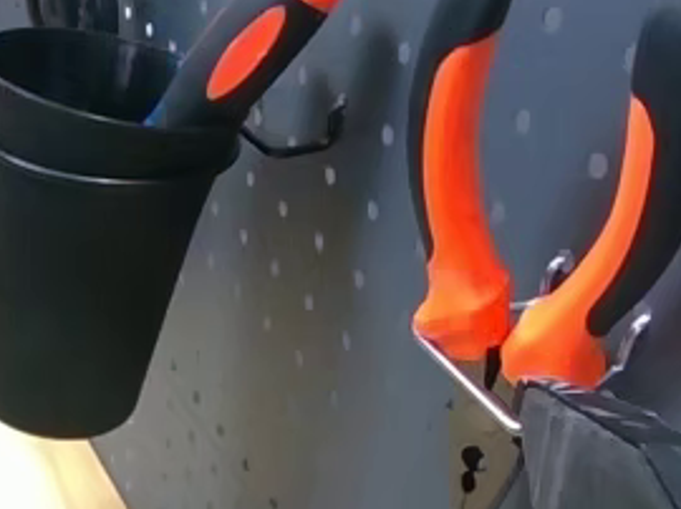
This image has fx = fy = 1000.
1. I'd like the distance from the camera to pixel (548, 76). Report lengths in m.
About 0.250 meters.
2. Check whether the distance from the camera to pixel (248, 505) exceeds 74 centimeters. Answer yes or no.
No.
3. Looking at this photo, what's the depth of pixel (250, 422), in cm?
About 41.5 centimeters.
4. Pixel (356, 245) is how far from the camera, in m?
About 0.328 meters.
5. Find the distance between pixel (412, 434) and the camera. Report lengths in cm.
About 31.6 centimeters.
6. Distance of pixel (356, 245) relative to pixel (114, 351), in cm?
About 8.5 centimeters.
